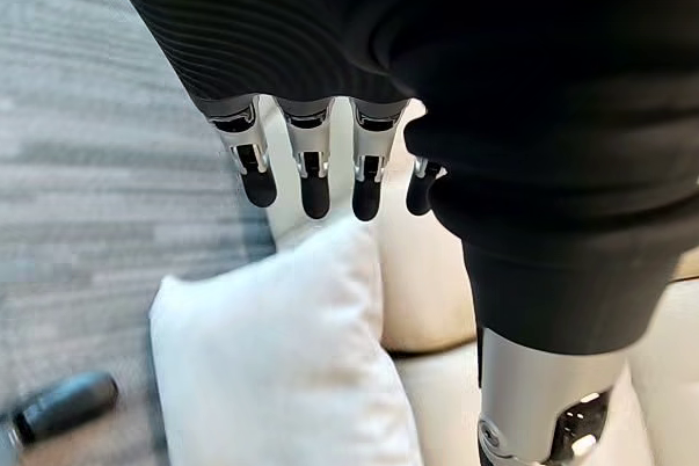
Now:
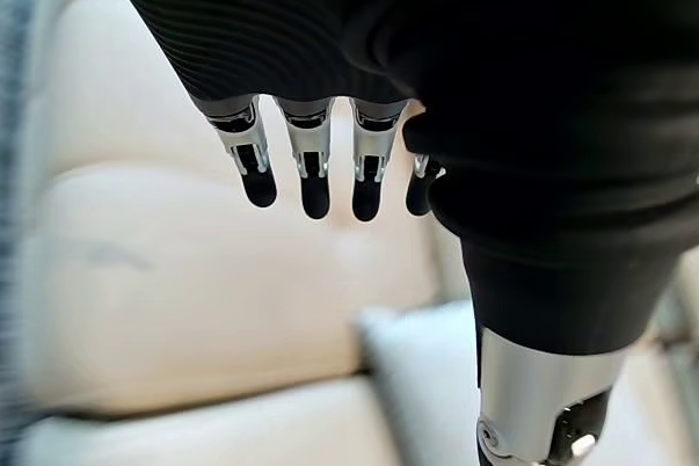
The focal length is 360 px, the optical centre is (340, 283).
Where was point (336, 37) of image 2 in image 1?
on the gripper
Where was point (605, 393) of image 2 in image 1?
on the gripper
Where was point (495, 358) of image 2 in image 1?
on the gripper
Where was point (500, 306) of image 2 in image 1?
on the gripper
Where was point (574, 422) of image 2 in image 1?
on the gripper
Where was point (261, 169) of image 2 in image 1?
on the gripper
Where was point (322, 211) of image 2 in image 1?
on the gripper
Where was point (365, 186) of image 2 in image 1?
on the gripper
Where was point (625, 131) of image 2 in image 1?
on the gripper
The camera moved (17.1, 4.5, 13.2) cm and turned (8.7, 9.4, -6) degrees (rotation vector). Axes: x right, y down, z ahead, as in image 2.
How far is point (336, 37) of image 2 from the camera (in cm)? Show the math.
Same point in image 1: it moves with the camera, so can't triangulate
Depth ≈ 6.7 cm
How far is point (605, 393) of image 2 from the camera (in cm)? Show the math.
Same point in image 1: it moves with the camera, so can't triangulate
Depth ≈ 7.0 cm
